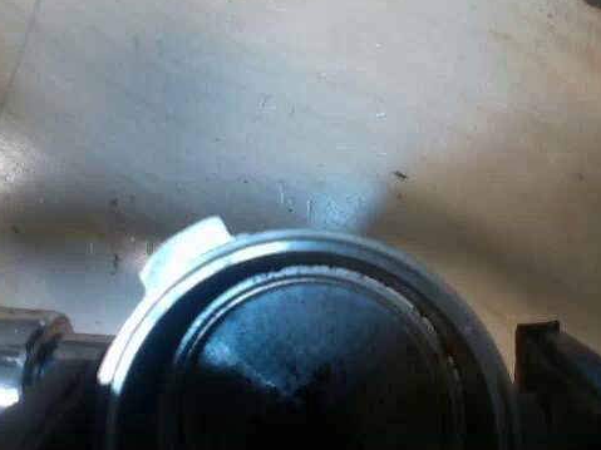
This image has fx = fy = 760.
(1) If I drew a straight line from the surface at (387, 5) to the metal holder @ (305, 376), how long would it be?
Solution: roughly 17.6 cm
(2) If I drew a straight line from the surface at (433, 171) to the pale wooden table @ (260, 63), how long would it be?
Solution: roughly 7.1 cm
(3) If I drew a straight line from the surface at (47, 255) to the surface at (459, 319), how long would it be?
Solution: roughly 21.3 cm
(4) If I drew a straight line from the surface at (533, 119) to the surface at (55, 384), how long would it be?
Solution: roughly 19.6 cm
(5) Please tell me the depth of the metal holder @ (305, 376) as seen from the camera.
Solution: About 11.5 cm.
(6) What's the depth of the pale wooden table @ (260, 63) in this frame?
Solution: Roughly 26.9 cm from the viewpoint.
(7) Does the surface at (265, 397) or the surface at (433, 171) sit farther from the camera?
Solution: The more distant is the surface at (433, 171).
